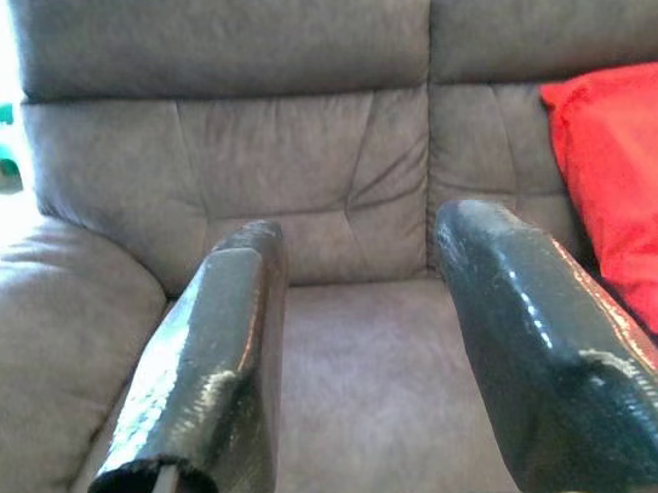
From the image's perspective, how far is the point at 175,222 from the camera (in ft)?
2.486

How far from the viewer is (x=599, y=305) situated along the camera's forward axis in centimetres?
6.3

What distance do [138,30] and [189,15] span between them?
0.079 meters

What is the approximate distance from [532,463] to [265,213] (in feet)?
2.364

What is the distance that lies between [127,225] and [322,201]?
1.012 feet

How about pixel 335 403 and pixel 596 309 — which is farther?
pixel 335 403

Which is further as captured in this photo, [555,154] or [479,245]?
[555,154]

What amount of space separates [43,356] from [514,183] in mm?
716

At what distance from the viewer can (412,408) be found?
533mm

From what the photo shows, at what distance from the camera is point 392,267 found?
812mm

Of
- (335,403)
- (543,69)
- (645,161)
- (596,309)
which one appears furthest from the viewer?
(543,69)

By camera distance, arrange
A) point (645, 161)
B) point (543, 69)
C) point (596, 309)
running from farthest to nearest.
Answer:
point (543, 69)
point (645, 161)
point (596, 309)

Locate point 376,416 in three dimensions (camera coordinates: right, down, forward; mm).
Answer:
(50, 183, 523)

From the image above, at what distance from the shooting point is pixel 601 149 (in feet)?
2.371

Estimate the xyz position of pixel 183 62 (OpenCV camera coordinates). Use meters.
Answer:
(-0.222, -0.280, 0.735)

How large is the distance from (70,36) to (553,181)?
0.784 metres

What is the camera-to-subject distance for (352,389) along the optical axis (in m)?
0.559

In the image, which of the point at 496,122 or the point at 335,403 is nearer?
the point at 335,403

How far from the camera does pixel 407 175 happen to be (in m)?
0.809

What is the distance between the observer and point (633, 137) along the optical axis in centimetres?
71.3

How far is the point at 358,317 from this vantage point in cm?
69.6

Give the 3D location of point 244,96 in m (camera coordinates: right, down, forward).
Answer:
(-0.136, -0.239, 0.774)

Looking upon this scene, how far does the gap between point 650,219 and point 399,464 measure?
47.5cm
